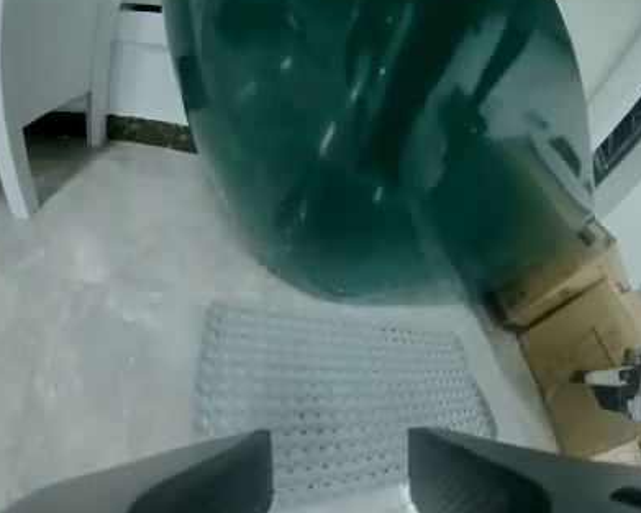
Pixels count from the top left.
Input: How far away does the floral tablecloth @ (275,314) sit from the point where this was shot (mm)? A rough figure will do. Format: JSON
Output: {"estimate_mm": null}
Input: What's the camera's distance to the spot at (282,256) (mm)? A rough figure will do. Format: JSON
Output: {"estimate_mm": 462}
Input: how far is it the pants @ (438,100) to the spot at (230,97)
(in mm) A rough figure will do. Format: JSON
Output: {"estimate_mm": null}
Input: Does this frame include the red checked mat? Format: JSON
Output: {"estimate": false}
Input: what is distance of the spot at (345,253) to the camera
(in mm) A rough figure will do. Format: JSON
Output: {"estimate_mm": 414}
